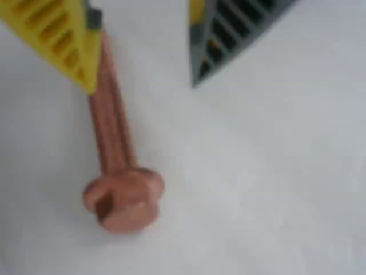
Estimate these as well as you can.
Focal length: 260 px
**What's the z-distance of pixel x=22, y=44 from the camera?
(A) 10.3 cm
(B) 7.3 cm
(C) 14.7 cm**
C

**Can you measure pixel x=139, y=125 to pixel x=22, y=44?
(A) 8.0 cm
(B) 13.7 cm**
A

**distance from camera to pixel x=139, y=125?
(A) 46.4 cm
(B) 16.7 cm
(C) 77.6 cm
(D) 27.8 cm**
B

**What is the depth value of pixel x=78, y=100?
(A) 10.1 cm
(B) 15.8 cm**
B

